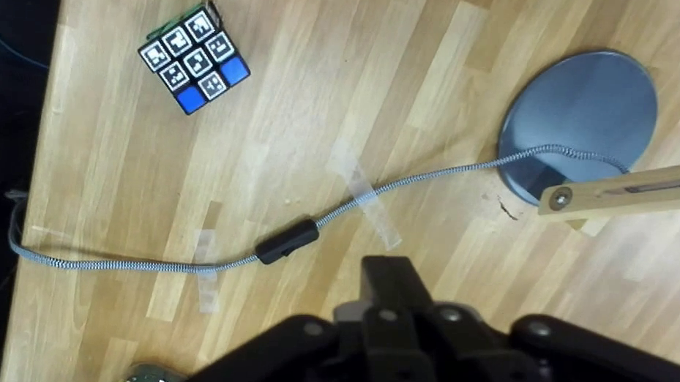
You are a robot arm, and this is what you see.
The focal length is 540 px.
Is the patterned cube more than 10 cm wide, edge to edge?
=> no
